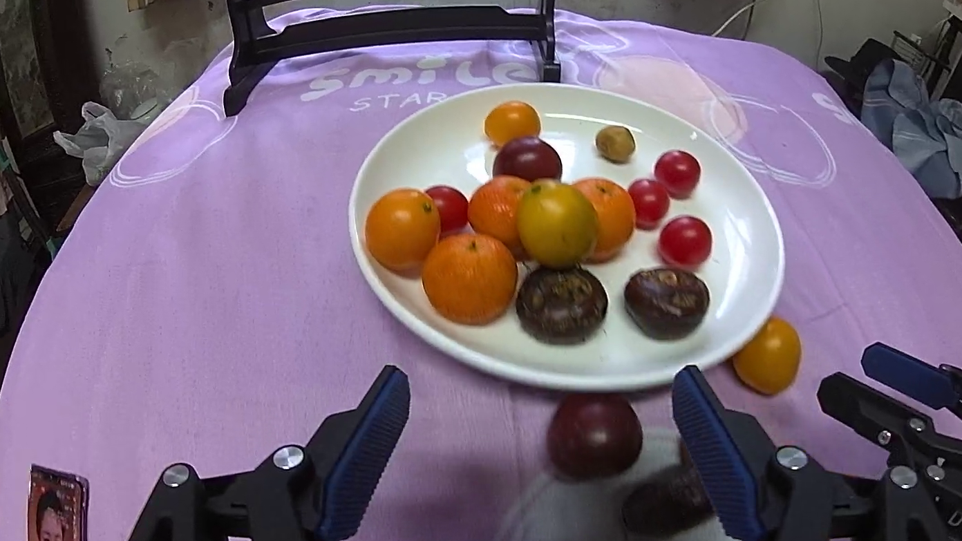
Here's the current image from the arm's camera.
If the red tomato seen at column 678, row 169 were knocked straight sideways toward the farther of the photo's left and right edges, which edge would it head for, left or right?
Left
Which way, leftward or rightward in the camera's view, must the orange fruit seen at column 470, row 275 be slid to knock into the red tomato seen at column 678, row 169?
Rightward
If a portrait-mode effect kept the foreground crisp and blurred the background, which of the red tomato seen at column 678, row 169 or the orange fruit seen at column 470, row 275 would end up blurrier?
The red tomato
